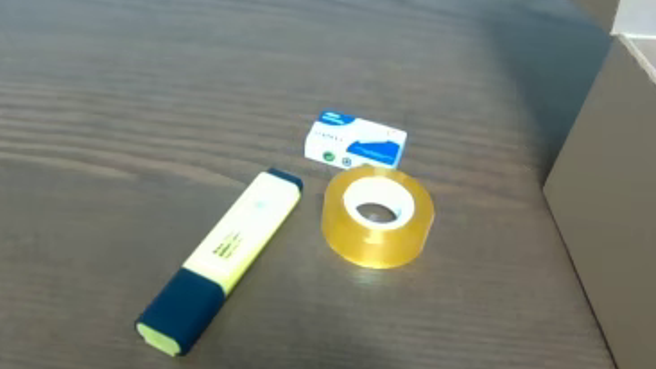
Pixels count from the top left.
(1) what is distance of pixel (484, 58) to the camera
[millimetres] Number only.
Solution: 445
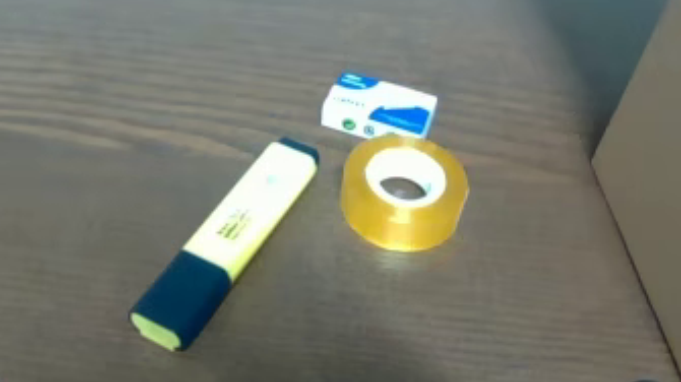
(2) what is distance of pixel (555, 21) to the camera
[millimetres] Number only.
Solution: 433
